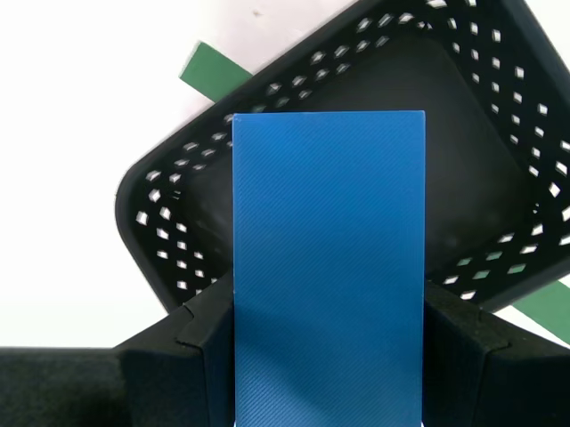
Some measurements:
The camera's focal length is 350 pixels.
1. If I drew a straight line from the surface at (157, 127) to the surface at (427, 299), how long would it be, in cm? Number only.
17.6
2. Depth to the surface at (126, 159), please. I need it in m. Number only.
0.204
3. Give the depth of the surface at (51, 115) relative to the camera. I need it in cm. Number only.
20.6
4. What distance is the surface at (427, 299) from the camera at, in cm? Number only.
7.8
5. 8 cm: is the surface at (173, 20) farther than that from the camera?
Yes
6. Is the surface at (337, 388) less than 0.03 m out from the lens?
No
